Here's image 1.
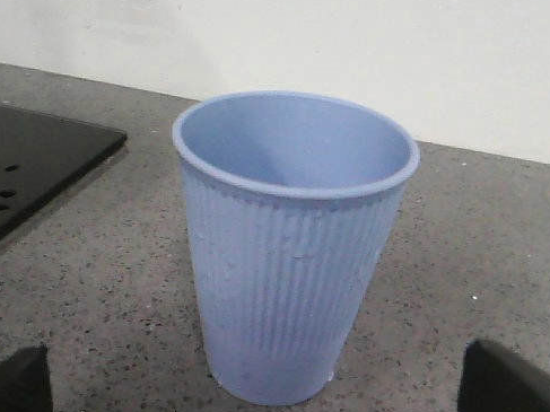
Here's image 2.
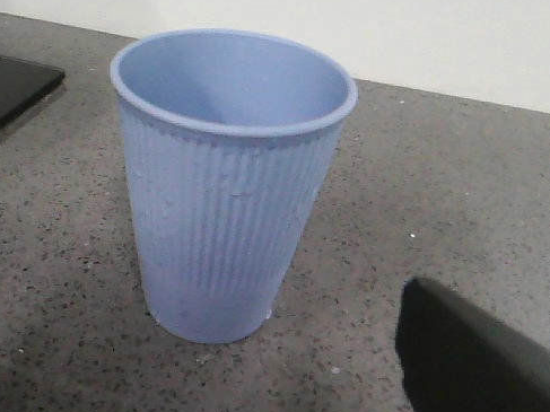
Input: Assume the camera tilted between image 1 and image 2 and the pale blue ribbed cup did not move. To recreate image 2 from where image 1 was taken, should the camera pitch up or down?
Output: down
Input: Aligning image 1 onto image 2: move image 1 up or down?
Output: up
